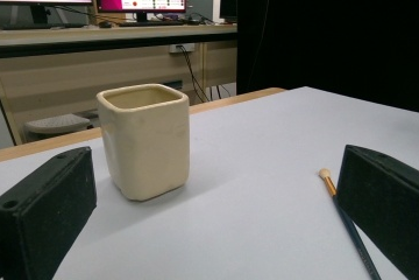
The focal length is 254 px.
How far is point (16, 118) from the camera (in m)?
1.275
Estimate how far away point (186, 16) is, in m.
1.932
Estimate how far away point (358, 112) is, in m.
0.526
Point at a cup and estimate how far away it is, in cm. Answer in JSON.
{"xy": [145, 140], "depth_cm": 25.1}
